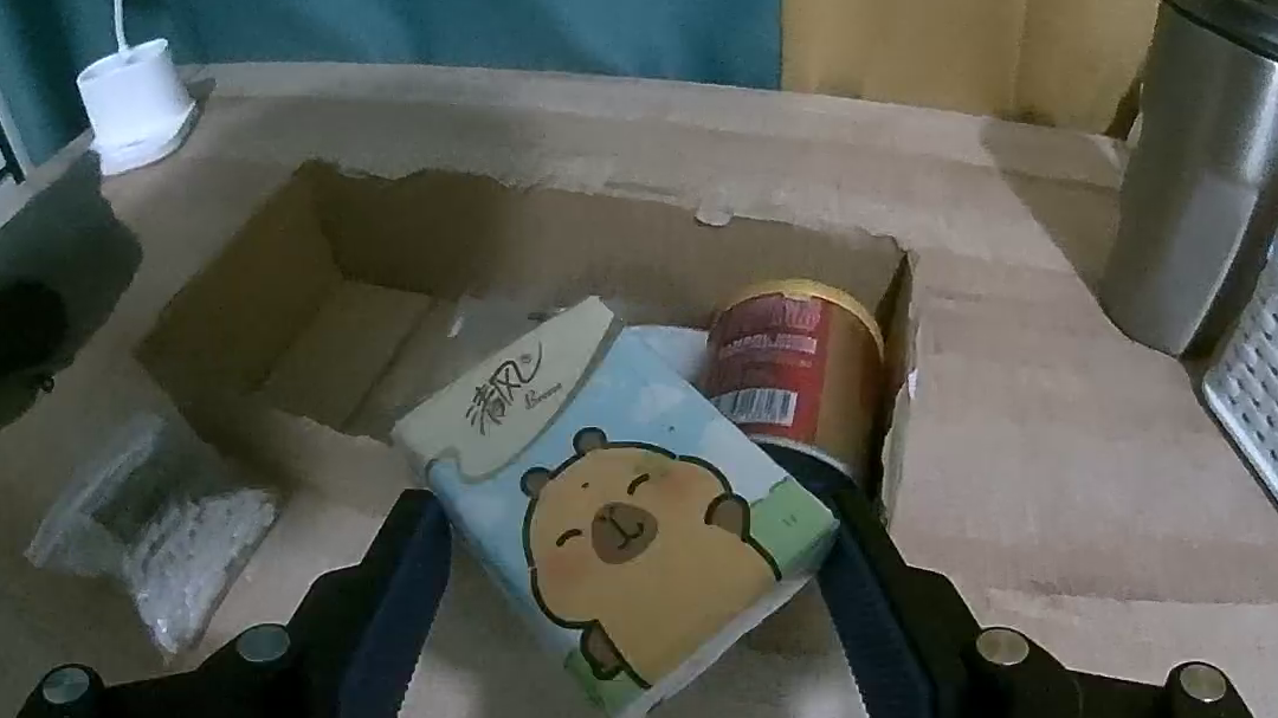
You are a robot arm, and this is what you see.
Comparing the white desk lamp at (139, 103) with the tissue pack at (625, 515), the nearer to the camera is the tissue pack.
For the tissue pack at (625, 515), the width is 1.7in.
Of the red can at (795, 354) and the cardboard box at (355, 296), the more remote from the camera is the cardboard box.
